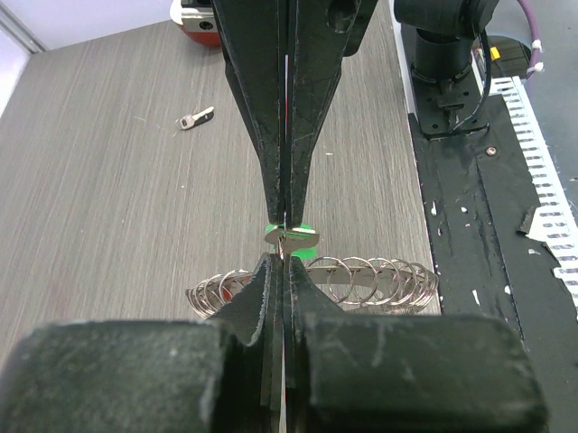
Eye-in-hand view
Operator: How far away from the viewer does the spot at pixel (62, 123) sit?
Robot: 59.0 cm
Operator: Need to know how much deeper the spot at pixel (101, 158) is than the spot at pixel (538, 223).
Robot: 19.9 cm
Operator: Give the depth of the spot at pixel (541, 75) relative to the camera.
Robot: 39.6 cm
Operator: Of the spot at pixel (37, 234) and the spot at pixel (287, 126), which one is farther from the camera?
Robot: the spot at pixel (37, 234)
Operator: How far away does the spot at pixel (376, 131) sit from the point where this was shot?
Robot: 42.2 cm
